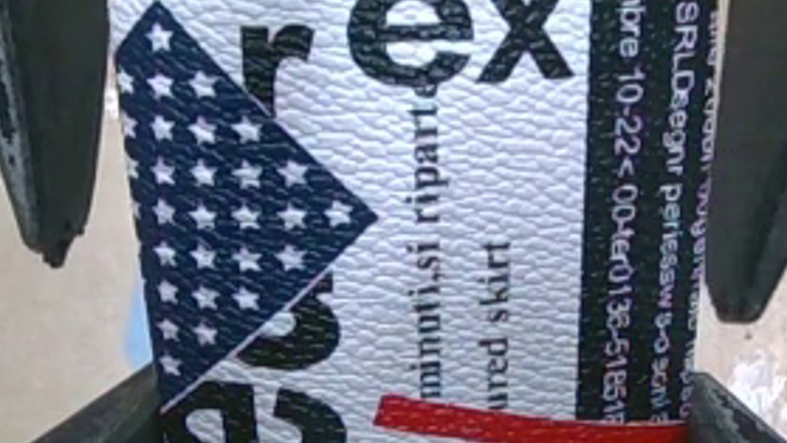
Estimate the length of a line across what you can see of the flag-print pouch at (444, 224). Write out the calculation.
Physical span ~ 5.9 cm
Opposite edges: (139, 224), (703, 224)
Apparent span = 703 - 139 = 564 px
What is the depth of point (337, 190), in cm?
10.6
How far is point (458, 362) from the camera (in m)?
0.116
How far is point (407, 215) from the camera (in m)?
0.108
